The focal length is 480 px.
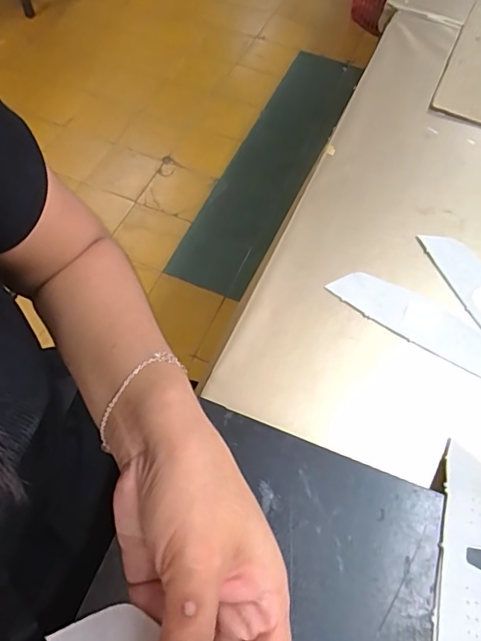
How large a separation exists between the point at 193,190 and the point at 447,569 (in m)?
1.264

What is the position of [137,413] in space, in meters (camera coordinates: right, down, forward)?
(-0.051, 0.045, 0.236)

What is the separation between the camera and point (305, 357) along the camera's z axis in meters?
0.460

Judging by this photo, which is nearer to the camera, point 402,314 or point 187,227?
point 402,314

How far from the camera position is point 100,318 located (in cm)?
29.9

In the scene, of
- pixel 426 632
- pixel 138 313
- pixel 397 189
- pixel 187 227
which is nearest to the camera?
pixel 138 313

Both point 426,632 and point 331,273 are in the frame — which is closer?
point 426,632

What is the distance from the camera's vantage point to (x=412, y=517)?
1.238 feet

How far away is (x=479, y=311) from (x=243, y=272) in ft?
2.983

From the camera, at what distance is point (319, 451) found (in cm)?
39.9

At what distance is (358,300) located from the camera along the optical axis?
1.610 feet

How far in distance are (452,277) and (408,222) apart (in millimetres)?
87

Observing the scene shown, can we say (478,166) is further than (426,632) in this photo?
Yes

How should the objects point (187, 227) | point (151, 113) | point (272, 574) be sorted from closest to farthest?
1. point (272, 574)
2. point (187, 227)
3. point (151, 113)

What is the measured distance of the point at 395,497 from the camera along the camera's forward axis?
384 mm

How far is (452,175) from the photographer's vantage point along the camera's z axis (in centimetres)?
58.2

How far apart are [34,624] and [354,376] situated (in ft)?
1.132

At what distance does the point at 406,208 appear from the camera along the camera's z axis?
563mm

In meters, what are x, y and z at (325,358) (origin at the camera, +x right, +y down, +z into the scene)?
(0.082, 0.036, 0.461)

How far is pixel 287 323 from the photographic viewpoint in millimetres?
480

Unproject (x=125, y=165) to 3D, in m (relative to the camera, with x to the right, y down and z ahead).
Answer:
(-0.380, -0.513, 1.544)

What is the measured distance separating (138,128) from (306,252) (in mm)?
1409

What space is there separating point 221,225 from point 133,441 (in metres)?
1.193
